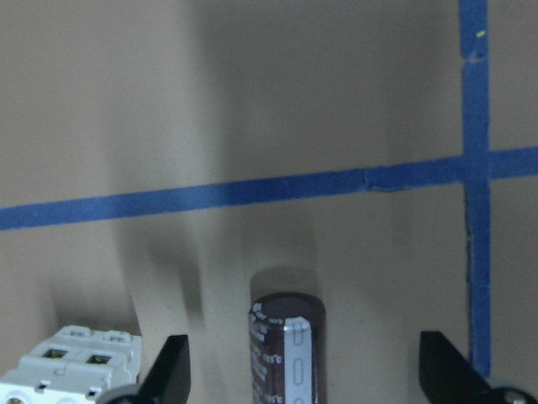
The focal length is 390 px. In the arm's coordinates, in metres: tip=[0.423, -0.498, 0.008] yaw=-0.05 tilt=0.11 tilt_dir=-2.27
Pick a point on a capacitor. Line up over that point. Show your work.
Capacitor: pixel (286, 345)
Where the gripper would land: (301, 343)
Offset right in the picture ≈ -0.005 m
Offset up in the picture ≈ 0.010 m
Picture right, in the arm's axes = (cos(yaw), sin(yaw)) = (cos(-0.05), sin(-0.05)) = (0.999, -0.050)
Picture up, in the arm's axes = (-sin(yaw), cos(yaw)) = (0.050, 0.999)
Move = offset right × picture right + offset up × picture up = -0.005 × (0.999, -0.050) + 0.010 × (0.050, 0.999) = (-0.004, 0.010) m
Goal = tip + move = (0.423, -0.498) + (-0.004, 0.010) = (0.419, -0.488) m
Distance to move = √((-0.004)² + 0.010²) = 0.011 m
Lined up before the move (within 0.02 m)? 0.011 < 0.02, so yes
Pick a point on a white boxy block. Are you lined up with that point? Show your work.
White boxy block: pixel (68, 366)
Where the gripper would land: (301, 343)
Offset right in the picture ≈ -0.087 m
Offset up in the picture ≈ 0.000 m
Picture right, in the arm's axes = (cos(yaw), sin(yaw)) = (cos(-0.05), sin(-0.05)) = (0.999, -0.050)
Picture up, in the arm's axes = (-sin(yaw), cos(yaw)) = (0.050, 0.999)
Move = offset right × picture right + offset up × picture up = -0.087 × (0.999, -0.050) + 0.000 × (0.050, 0.999) = (-0.087, 0.004) m
Goal = tip + move = (0.423, -0.498) + (-0.087, 0.004) = (0.336, -0.494) m
Distance to move = √((-0.087)² + 0.004²) = 0.087 m
Lined up (within 0.02 m)? 0.087 ≥ 0.02, so no
